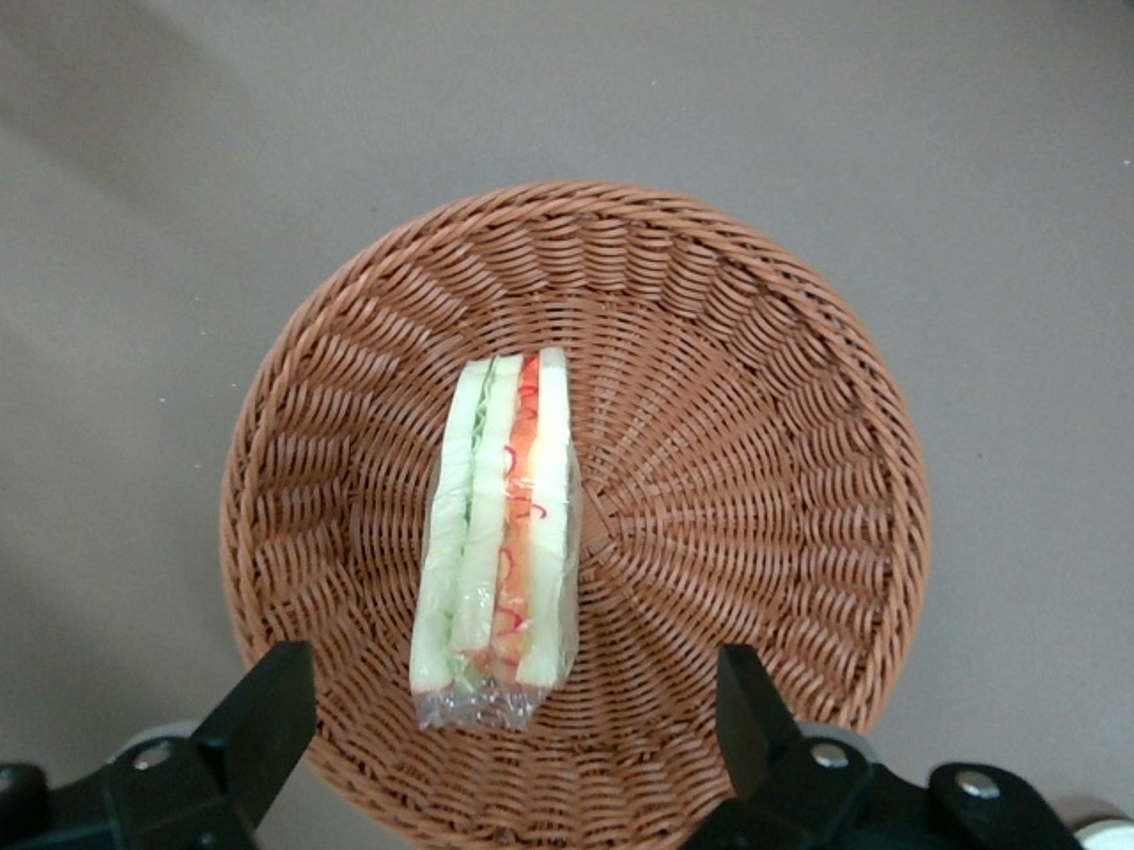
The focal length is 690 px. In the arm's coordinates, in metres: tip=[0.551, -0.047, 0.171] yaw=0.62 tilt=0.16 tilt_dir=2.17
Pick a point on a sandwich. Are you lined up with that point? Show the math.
Sandwich: pixel (502, 551)
Going straight down, the gripper lands at: (533, 593)
Gap right in the picture ≈ -0.011 m
Gap up in the picture ≈ 0.012 m
Picture right, in the arm's axes = (cos(yaw), sin(yaw)) = (cos(0.62), sin(0.62)) = (0.814, 0.581)
Picture up, in the arm's axes = (-sin(yaw), cos(yaw)) = (-0.581, 0.814)
Move = gap right × picture right + gap up × picture up = -0.011 × (0.814, 0.581) + 0.012 × (-0.581, 0.814) = (-0.016, 0.003) m
New position = tip + move = (0.551, -0.047) + (-0.016, 0.003) = (0.535, -0.044) m
Distance to move = √((-0.016)² + 0.003²) = 0.016 m
Lined up (within 0.02 m)? 0.016 < 0.02, so yes
